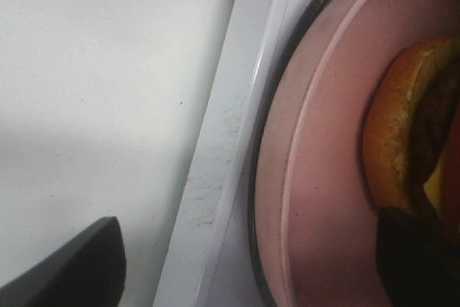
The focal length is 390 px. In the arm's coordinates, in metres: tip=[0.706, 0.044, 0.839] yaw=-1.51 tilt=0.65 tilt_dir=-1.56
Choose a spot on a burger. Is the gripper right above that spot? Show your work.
Burger: pixel (430, 139)
Spot straight below the gripper: (129, 147)
Gap right in the picture: about 0.104 m
Gap up in the picture: about 0.008 m
Picture right, in the arm's axes = (cos(yaw), sin(yaw)) = (cos(-1.51), sin(-1.51)) = (0.061, -0.998)
Picture up, in the arm's axes = (-sin(yaw), cos(yaw)) = (0.998, 0.061)
Move = gap right * picture right + gap up * picture up = 0.104 * (0.061, -0.998) + 0.008 * (0.998, 0.061) = (0.014, -0.103) m
New position = tip + move = (0.706, 0.044) + (0.014, -0.103) = (0.720, -0.059) m
Length of the move = sqrt(0.014^2 + (-0.103)^2) = 0.104 m
Lined up (within 0.02 m)? 0.104 >= 0.02, so no
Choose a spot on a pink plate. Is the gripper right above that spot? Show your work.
Pink plate: pixel (316, 220)
Spot straight below the gripper: (129, 147)
Gap right in the picture: about 0.070 m
Gap up in the picture: about -0.038 m
Picture right, in the arm's axes = (cos(yaw), sin(yaw)) = (cos(-1.51), sin(-1.51)) = (0.061, -0.998)
Picture up, in the arm's axes = (-sin(yaw), cos(yaw)) = (0.998, 0.061)
Move = gap right * picture right + gap up * picture up = 0.070 * (0.061, -0.998) + (-0.038) * (0.998, 0.061) = (-0.034, -0.072) m
New position = tip + move = (0.706, 0.044) + (-0.034, -0.072) = (0.672, -0.028) m
Length of the move = sqrt((-0.034)^2 + (-0.072)^2) = 0.080 m
Lined up (within 0.02 m)? 0.080 >= 0.02, so no
